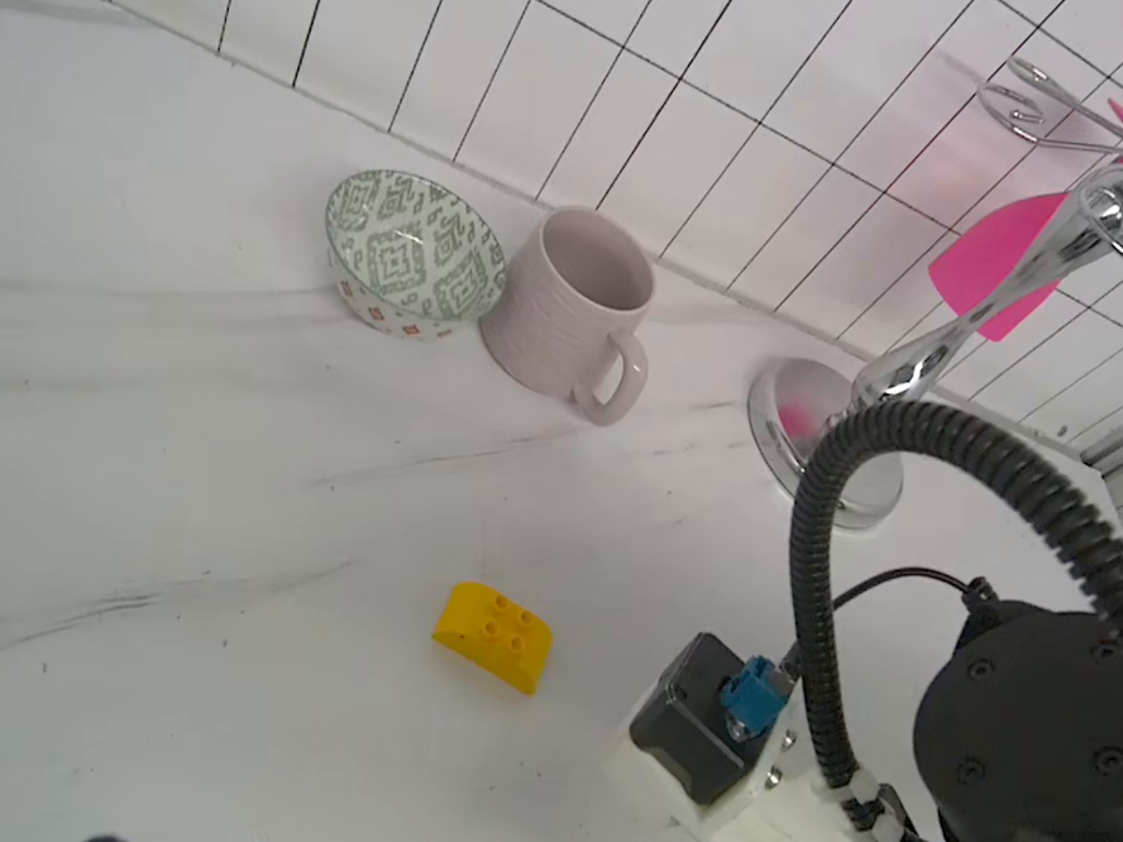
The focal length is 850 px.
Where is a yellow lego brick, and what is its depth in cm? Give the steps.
Position in the image: (481, 626)
Edges: (448, 606), (545, 663)
Apparent size = √((545 - 448)² + (663 - 606)²) = 113 px
True size ≈ 6.0 cm
Distance = focal length · true size / apparent size = 850 · 6.0 / 113 = 45.1 cm
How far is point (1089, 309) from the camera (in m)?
0.795
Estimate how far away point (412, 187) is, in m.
0.552
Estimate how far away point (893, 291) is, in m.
0.780
